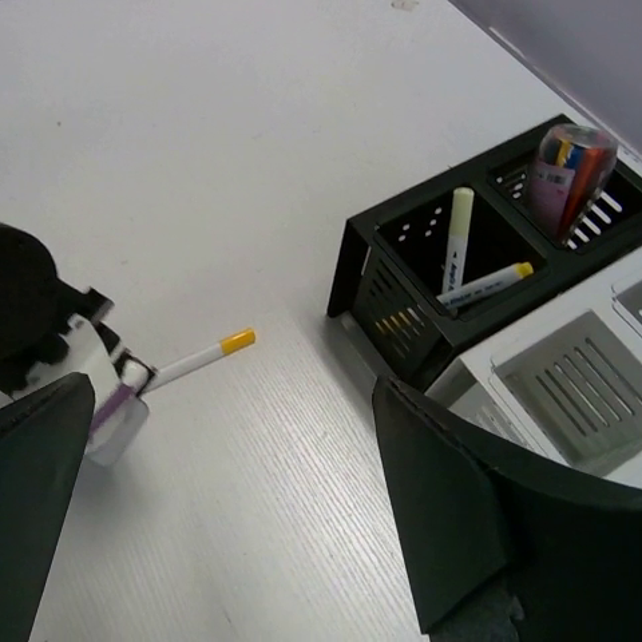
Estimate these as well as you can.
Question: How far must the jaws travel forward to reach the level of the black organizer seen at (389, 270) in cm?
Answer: 16.0 centimeters

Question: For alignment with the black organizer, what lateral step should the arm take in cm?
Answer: right: 9.2 centimeters

